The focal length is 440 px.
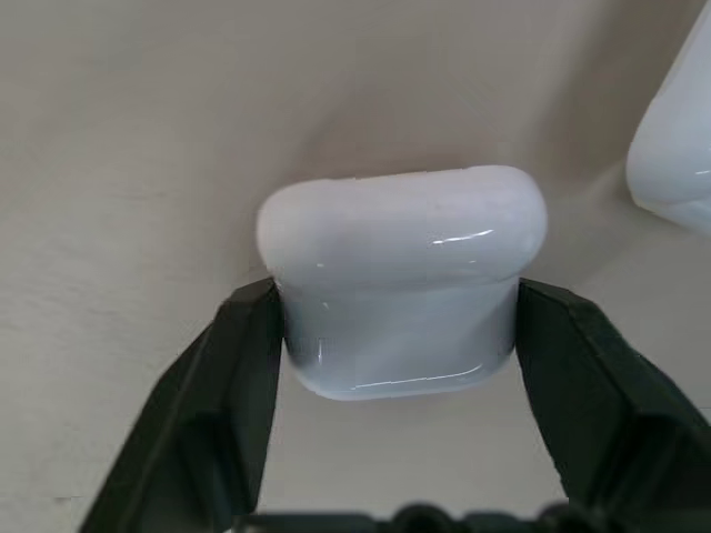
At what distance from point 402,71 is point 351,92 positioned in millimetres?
10

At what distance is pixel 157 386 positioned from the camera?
0.224 feet

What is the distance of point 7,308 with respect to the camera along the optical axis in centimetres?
9.3

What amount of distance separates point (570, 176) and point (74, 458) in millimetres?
134

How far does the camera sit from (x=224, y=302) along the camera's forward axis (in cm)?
8.6

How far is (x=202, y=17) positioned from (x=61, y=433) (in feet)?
0.34

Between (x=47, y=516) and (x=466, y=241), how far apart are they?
13.3 centimetres

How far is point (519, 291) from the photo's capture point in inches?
3.60

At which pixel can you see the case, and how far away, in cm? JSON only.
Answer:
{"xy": [400, 278], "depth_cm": 7.9}

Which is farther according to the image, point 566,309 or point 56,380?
point 56,380

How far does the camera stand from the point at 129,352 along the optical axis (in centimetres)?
9.7

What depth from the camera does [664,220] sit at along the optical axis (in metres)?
0.09

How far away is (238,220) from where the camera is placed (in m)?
0.08

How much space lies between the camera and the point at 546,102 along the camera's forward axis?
8.1 cm

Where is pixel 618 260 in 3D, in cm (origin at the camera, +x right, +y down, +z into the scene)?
(5.5, -0.2, 9.1)

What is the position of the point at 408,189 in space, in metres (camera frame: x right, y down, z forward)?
(0.009, -0.014, 0.079)
